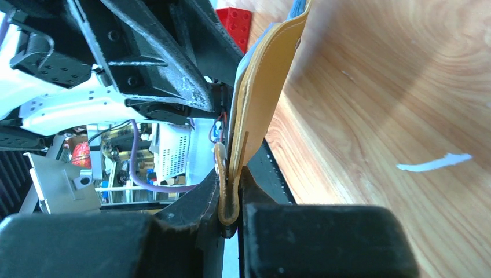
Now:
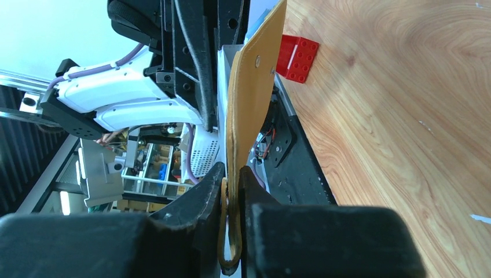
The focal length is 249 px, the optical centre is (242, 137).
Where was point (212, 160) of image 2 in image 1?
[185, 156]
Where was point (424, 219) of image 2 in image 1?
[357, 179]
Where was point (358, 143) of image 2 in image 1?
[294, 110]
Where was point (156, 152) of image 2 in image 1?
[139, 159]
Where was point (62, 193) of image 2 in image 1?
hidden
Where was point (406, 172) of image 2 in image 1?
[337, 131]
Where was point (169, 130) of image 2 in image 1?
[143, 136]
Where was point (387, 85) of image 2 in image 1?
[311, 39]
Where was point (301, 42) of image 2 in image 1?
[231, 13]
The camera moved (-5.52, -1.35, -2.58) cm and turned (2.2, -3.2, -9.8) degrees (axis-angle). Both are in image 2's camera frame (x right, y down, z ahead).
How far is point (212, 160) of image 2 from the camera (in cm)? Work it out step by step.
In image 1: (185, 156)
Lens distortion: small
With the camera's turn undone = (185, 156) rotated by (-2.2, 3.2, 9.8) degrees = (196, 157)
Disparity in x = 196 - 212 = -16 px
Pixels from centre = 196 - 242 = -46 px
Depth = (focal length * move right - pixels from centre * move ahead) / disparity = (249 * (-5.52) - (-46) * (-2.58)) / (-16) = (-1374.48 - 118.68) / (-16) = -1493.16 / (-16) = 93.3 cm
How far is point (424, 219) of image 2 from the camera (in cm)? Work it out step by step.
In image 1: (357, 179)
Lens distortion: small
With the camera's turn undone = (357, 179) rotated by (-2.2, 3.2, 9.8) degrees = (365, 211)
Disparity in x = 365 - 424 = -59 px
Pixels from centre = 365 - 242 = 123 px
Depth = (focal length * move right - pixels from centre * move ahead) / disparity = (249 * (-5.52) - 123 * (-2.58)) / (-59) = (-1374.48 - (-317.34)) / (-59) = -1057.14 / (-59) = 17.9 cm
